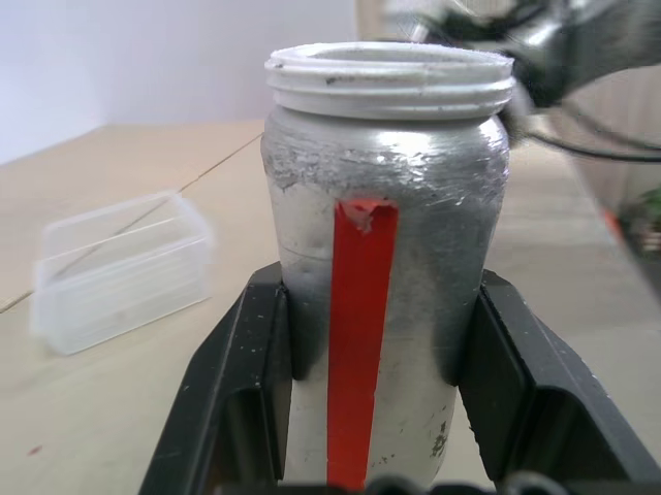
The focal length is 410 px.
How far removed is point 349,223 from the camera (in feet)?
0.202

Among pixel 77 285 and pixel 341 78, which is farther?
pixel 77 285

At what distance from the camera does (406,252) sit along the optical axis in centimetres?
6.4

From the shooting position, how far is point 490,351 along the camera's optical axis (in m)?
0.070

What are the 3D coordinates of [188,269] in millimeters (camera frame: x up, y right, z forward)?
(-13, -88, 252)

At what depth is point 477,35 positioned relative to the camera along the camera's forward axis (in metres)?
0.223

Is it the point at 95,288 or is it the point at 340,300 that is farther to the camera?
the point at 95,288

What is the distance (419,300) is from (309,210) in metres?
0.024

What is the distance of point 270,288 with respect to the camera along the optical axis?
0.078m

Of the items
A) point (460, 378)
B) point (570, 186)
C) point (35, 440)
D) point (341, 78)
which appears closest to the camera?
point (341, 78)

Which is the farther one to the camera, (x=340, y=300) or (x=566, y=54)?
(x=566, y=54)

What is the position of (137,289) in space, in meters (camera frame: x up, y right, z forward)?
(-0.024, -0.115, 0.242)

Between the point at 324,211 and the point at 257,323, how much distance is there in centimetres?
2.3

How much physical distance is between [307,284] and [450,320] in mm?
26

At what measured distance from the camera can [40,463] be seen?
0.162m

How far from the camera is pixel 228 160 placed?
489mm

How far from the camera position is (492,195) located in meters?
0.066

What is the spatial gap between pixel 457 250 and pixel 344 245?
0.019 m

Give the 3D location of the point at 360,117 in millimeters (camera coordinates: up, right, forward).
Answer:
(19, 4, 59)

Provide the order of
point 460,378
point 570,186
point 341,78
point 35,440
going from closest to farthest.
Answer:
1. point 341,78
2. point 460,378
3. point 35,440
4. point 570,186

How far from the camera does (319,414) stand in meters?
0.085

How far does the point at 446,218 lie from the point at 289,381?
4.4 centimetres

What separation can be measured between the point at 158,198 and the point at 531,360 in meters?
0.385
